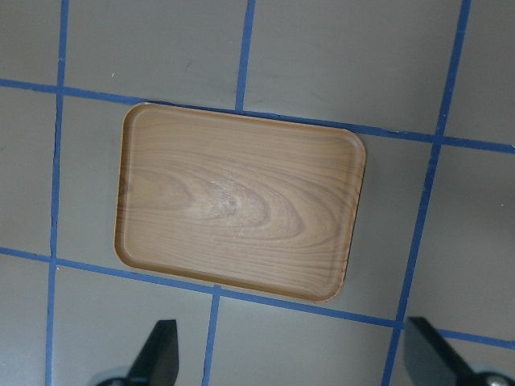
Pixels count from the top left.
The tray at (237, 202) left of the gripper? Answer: Yes.
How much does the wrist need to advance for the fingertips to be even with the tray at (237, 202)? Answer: Approx. 13.0 in.
